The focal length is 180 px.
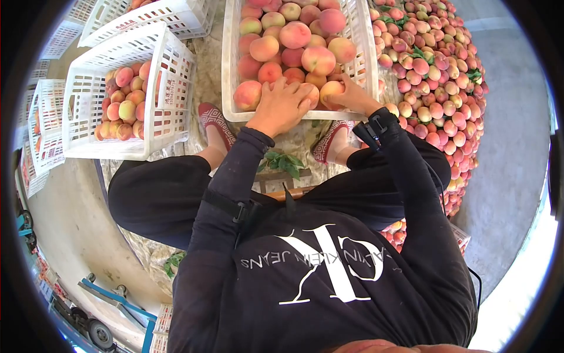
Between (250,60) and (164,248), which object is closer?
(250,60)

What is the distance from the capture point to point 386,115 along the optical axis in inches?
11.67

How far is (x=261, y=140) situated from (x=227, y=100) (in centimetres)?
13.0

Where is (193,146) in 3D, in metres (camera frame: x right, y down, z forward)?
(-0.351, -0.107, 0.601)

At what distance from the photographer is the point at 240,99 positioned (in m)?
0.352

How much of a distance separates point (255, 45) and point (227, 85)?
140 mm

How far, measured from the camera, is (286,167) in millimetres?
688

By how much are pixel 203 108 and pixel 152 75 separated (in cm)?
26.6

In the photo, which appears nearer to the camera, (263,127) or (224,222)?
(224,222)

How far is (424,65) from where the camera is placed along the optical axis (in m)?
0.469

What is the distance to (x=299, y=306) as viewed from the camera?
0.519 ft

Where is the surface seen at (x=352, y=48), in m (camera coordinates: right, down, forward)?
(0.169, -0.326, 0.358)

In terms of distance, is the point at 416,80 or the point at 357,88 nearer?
the point at 357,88

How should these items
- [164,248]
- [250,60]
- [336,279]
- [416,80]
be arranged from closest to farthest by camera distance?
[336,279], [250,60], [416,80], [164,248]

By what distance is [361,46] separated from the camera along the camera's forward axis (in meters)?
0.352

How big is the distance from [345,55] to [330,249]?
43.8 centimetres

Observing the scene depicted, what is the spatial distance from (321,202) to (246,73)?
0.388m

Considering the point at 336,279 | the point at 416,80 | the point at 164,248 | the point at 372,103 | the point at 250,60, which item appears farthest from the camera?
the point at 164,248

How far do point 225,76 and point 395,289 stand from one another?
0.437m

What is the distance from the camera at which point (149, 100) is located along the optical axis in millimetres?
284

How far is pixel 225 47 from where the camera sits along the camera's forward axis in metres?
0.287

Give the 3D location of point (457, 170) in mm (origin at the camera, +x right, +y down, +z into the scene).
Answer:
(831, -20, 584)

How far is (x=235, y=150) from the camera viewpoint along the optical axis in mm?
280
